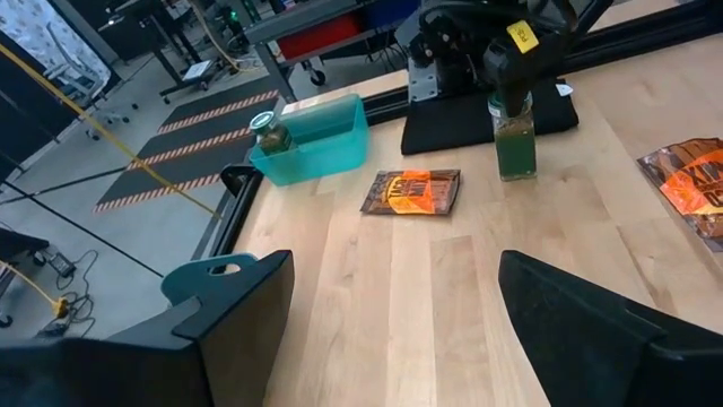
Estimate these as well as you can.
**How far away does pixel (x=93, y=309) sit from the point where this was shot? (Unit: cm) Format: JSON**
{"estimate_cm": 206}

**How far away does pixel (x=147, y=277) sit from the point where this was shot? (Unit: cm) Format: JSON**
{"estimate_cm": 208}

**How far away does pixel (x=109, y=270) sit from the point where this was shot? (Unit: cm) Format: JSON**
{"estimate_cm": 228}

